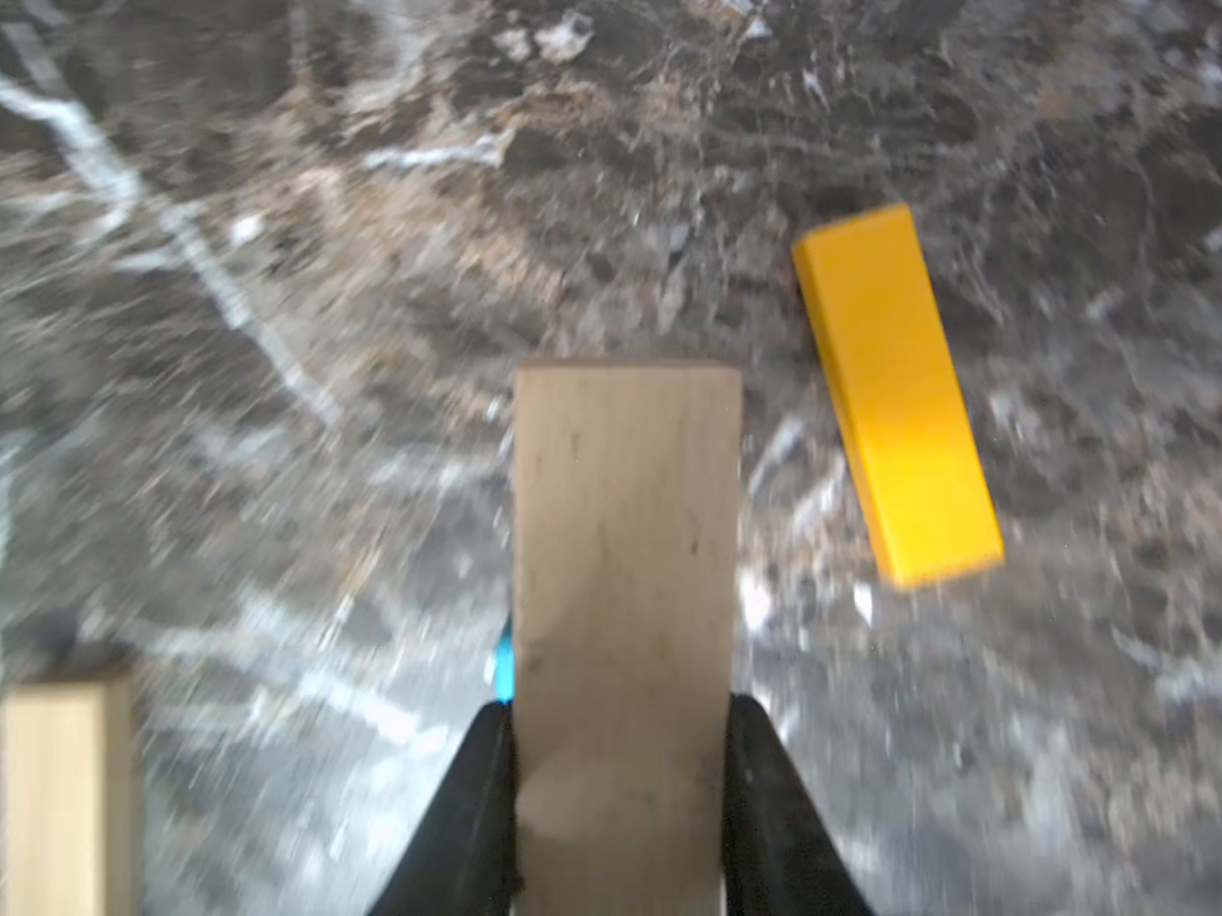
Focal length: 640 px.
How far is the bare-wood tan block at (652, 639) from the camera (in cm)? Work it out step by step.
Real size ≈ 2.8 cm
Edge pixels: (514, 639), (731, 639)
Size in the image = 731 - 514 = 217 px
Distance = focal length × real size / size in the image = 640 × 2.8 / 217 = 8.3 cm
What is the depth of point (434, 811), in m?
0.071
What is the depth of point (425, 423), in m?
0.189
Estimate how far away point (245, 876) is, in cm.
18.8
